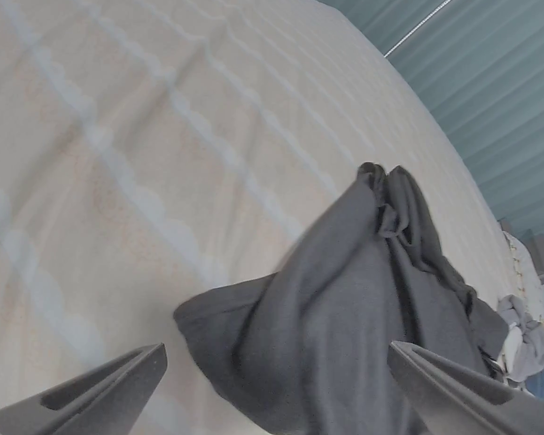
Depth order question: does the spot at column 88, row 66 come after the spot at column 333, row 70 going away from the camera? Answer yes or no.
no
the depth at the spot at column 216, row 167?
6.9 inches
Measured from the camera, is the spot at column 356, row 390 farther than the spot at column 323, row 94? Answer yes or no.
no
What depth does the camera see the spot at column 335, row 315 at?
6.6 inches
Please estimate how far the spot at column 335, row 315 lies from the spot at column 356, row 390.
2.3 inches
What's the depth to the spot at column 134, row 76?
6.5 inches
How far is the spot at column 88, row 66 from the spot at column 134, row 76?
1.6 inches
